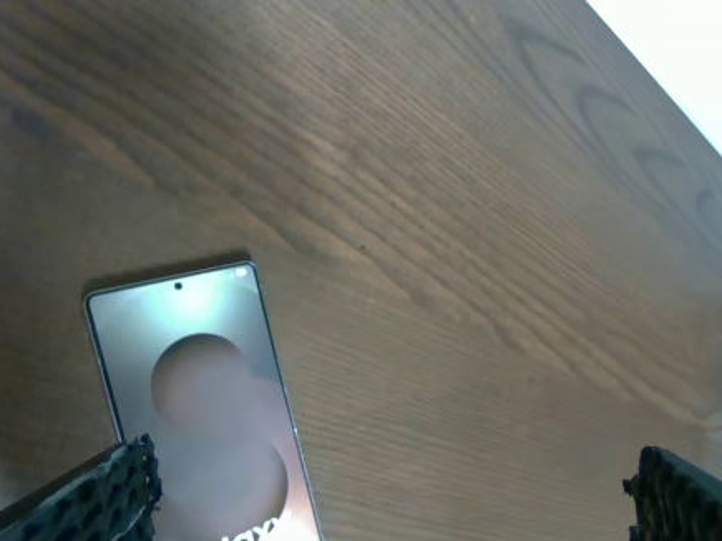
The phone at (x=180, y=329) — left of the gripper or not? yes
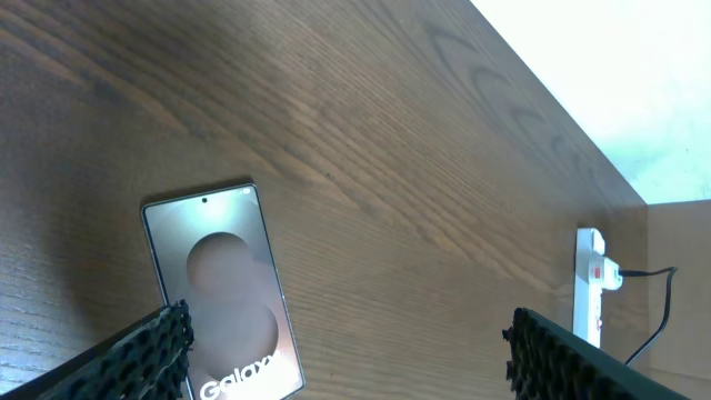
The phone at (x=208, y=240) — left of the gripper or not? yes
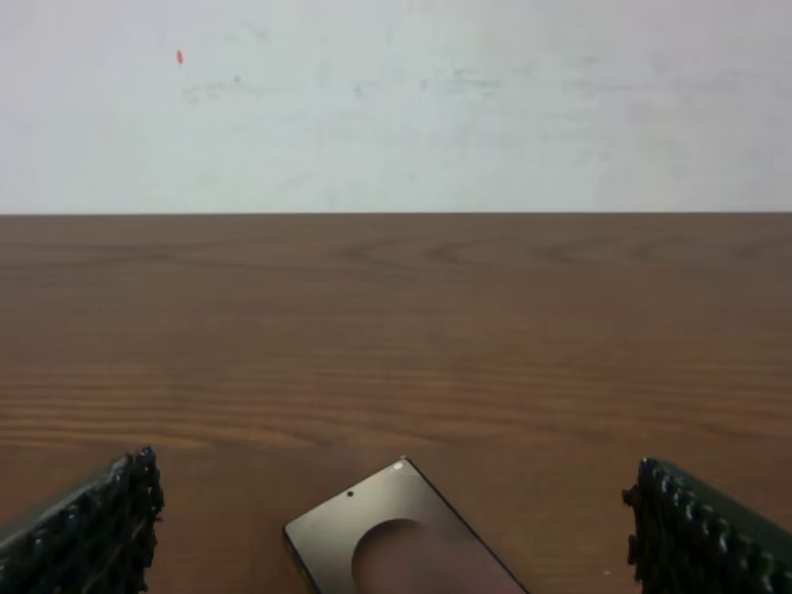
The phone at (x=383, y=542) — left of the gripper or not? yes
